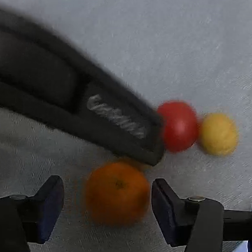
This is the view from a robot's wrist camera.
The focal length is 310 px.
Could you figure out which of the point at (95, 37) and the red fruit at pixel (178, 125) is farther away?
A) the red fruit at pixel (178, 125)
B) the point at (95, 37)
B
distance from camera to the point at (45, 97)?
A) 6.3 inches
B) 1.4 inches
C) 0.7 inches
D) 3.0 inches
D
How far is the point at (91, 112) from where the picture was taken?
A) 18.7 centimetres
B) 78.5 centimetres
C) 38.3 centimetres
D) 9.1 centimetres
D
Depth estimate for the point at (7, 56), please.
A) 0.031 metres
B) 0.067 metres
B
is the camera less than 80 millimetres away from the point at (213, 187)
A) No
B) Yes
A
